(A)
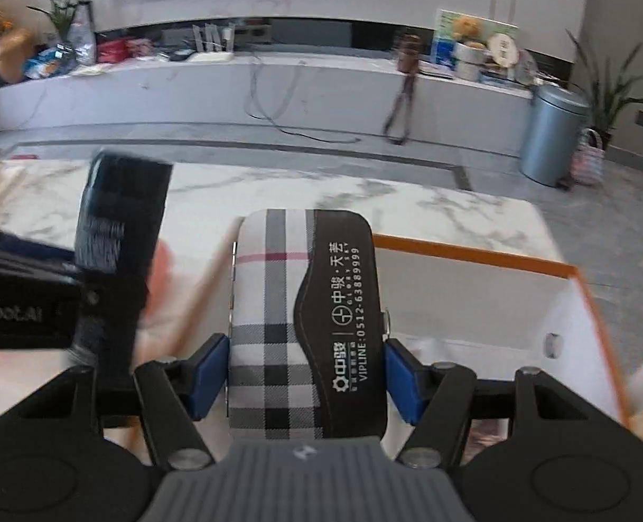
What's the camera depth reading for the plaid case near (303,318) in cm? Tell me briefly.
14 centimetres or so.
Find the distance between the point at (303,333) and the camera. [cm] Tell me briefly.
I'd estimate 14 centimetres.
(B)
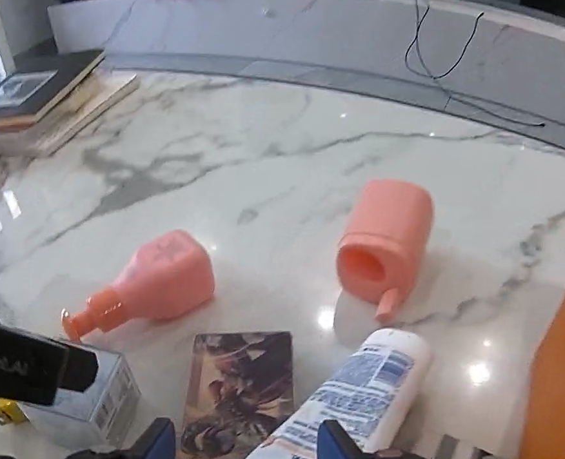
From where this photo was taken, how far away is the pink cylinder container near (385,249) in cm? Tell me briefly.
28 centimetres from the camera.
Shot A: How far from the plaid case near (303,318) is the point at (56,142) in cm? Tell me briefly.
217 centimetres
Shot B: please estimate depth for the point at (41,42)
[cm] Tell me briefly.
Depth: 242 centimetres.
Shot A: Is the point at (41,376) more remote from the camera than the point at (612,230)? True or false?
false
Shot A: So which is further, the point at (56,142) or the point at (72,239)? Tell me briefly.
The point at (56,142), it's more distant.
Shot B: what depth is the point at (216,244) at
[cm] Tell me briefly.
37 centimetres or so.
